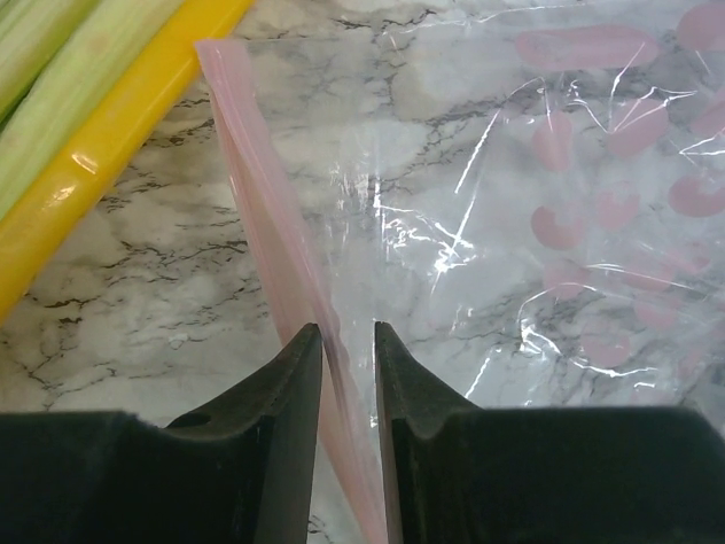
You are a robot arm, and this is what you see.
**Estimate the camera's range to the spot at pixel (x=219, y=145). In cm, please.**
17.8 centimeters

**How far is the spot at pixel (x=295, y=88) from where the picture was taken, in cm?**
18.9 centimeters

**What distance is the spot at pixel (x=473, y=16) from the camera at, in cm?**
21.9 centimeters

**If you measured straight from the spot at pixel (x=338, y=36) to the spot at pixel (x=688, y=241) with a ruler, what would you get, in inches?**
10.1 inches

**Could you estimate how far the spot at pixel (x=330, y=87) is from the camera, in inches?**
7.7 inches

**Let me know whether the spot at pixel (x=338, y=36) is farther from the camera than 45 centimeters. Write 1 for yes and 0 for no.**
0

